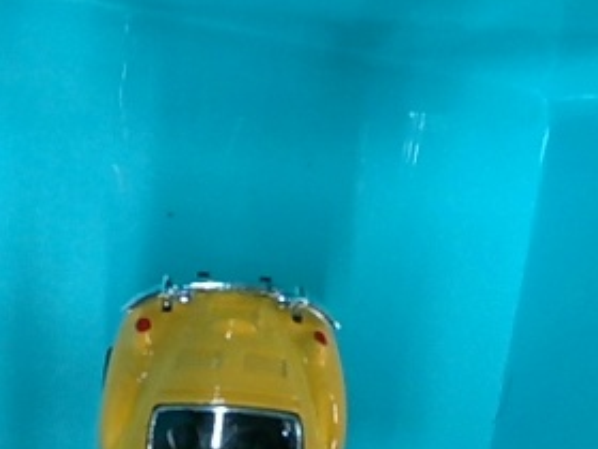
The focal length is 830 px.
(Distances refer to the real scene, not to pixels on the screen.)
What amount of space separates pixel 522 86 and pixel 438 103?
0.92 inches

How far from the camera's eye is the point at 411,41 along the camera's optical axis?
0.179 m

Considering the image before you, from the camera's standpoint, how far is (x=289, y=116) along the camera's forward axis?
191 millimetres

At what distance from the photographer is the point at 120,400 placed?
0.489ft

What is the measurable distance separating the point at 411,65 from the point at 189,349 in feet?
0.305

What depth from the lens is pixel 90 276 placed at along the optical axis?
0.184m

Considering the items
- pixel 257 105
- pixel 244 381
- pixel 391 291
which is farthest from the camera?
pixel 391 291

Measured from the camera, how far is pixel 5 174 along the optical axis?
0.571 ft

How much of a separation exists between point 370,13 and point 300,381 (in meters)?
0.070

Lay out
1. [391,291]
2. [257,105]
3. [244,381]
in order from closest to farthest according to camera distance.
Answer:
[244,381], [257,105], [391,291]

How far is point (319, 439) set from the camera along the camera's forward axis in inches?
5.81

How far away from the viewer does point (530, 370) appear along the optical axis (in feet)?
0.710

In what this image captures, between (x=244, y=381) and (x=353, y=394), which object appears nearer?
(x=244, y=381)

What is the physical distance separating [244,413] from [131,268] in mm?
59

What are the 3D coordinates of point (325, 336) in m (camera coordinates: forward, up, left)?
(0.162, -0.022, -0.005)

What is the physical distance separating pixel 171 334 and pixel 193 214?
46 millimetres

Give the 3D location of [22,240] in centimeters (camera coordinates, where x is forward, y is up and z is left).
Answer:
(17.8, -0.3, 6.0)

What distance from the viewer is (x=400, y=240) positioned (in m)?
0.208

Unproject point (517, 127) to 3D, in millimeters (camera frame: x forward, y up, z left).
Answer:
(214, 25, -56)

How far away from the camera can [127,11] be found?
17.6 cm

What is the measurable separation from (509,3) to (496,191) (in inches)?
3.18

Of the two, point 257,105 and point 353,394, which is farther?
point 353,394

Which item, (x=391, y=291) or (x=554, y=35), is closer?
(x=554, y=35)
